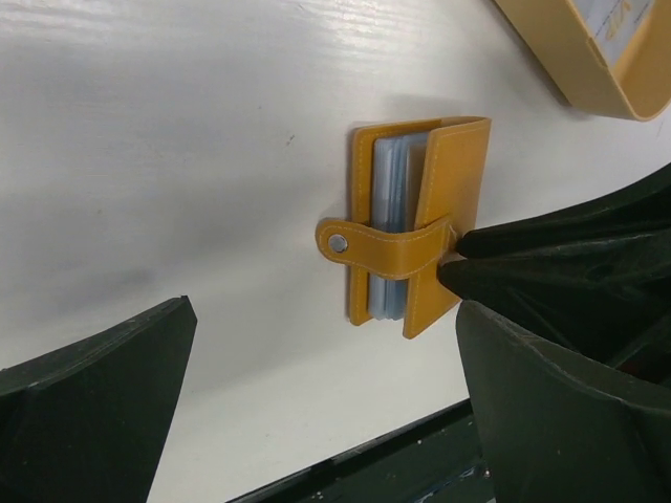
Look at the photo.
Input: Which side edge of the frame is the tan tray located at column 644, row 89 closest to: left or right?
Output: right
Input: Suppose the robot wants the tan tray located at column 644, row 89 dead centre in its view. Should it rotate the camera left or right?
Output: right
